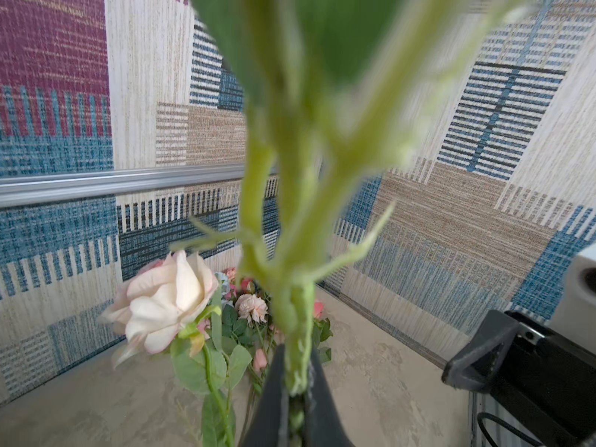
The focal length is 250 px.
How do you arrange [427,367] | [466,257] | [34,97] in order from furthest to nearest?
[427,367], [466,257], [34,97]

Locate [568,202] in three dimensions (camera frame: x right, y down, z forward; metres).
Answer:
(0.571, -0.042, 0.521)

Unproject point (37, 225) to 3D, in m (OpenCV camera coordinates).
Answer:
(-0.426, 0.004, 0.412)

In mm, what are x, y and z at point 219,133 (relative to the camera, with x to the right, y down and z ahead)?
(-190, -205, 602)

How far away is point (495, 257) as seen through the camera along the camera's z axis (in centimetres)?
62.1

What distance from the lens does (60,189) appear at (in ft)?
1.230

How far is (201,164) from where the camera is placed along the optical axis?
0.604 meters

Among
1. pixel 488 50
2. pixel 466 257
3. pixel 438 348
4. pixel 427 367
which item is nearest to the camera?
pixel 488 50

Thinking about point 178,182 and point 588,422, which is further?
point 178,182

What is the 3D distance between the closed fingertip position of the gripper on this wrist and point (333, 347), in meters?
0.671

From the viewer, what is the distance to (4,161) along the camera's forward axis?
1.145ft

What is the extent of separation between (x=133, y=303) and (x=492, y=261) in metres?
0.756

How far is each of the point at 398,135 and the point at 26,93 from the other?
496 mm

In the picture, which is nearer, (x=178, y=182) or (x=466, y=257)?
(x=178, y=182)

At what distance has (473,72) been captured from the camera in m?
0.556

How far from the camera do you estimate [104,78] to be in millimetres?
391

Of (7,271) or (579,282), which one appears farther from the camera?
(7,271)

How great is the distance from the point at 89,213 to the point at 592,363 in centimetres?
66.0

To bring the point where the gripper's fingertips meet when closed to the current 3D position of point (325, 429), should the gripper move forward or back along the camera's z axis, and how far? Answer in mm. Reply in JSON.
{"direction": "back", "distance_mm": 33}

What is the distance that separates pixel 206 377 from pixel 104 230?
17.05 inches

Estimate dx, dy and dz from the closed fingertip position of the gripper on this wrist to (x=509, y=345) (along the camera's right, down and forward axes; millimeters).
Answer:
(176, 46, 113)

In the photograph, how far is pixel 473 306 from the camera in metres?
0.679

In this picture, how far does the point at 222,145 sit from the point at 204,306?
504 mm

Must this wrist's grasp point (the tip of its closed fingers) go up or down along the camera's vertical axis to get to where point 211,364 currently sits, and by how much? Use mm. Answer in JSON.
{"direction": "down", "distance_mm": 62}

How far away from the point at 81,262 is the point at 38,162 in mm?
194

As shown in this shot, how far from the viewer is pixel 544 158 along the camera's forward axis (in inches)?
20.68

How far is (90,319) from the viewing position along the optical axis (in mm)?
540
